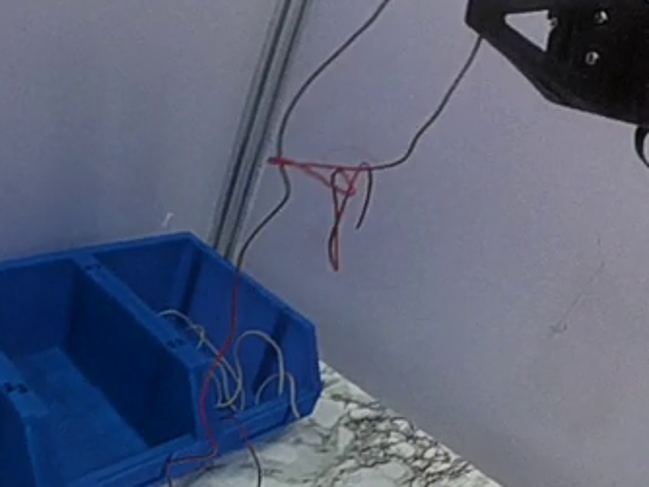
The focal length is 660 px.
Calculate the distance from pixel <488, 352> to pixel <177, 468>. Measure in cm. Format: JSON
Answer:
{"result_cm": 39.1}
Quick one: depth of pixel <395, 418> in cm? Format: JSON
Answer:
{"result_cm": 74.3}
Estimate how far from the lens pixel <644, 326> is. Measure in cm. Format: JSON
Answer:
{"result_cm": 64.1}
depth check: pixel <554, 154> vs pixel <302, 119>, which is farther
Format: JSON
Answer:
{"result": "pixel <302, 119>"}
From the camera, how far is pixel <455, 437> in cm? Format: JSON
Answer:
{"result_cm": 77.7}
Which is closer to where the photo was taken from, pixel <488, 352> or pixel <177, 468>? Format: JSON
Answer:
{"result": "pixel <177, 468>"}
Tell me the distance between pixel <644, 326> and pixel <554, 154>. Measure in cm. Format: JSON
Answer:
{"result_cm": 20.5}
